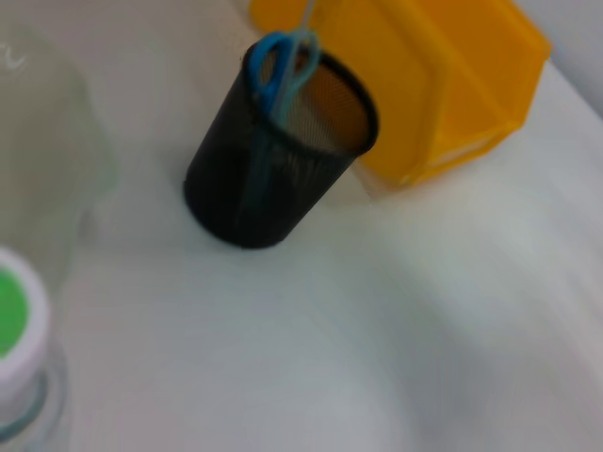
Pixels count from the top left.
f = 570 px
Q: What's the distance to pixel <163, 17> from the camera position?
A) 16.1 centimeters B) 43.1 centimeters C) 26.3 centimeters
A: B
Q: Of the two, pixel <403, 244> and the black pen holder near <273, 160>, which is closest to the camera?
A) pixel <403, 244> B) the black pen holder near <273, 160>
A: B
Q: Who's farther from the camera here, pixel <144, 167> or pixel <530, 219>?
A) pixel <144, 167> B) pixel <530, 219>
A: B
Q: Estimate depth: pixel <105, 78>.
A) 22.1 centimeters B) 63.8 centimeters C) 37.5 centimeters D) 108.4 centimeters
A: C
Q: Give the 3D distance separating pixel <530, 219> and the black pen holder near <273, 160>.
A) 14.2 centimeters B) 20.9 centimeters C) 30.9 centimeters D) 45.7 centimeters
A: C
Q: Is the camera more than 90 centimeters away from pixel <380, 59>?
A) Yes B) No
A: B
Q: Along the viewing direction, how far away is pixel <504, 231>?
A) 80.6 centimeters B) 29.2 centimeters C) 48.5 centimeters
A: C
